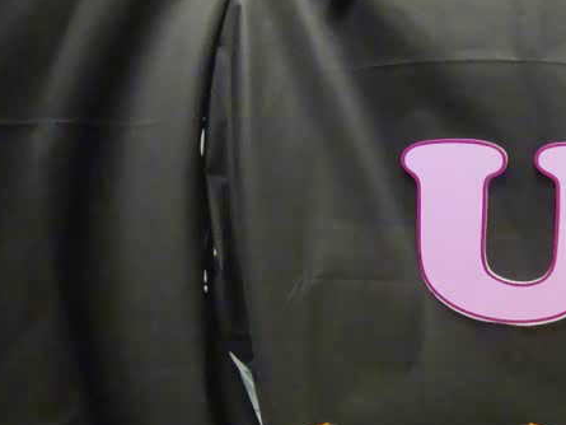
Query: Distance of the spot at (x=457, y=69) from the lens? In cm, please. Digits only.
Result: 47.2
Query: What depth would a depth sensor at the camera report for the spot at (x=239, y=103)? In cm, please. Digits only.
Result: 55.5
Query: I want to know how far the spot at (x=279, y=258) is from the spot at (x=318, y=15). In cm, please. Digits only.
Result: 41.7
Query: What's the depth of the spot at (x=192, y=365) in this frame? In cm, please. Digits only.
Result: 52.1
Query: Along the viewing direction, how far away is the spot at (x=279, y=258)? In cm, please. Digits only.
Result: 54.5
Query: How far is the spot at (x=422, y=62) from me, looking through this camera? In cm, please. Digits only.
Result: 49.6
